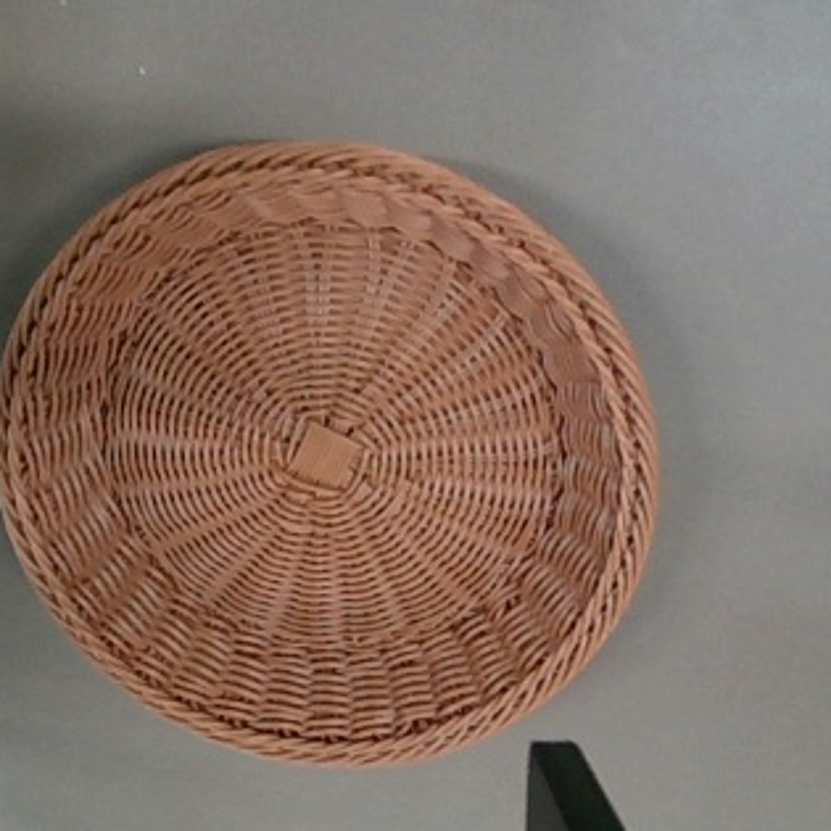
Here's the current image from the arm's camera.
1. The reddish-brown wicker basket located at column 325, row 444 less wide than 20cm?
no
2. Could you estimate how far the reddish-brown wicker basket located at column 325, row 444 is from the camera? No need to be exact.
around 48cm
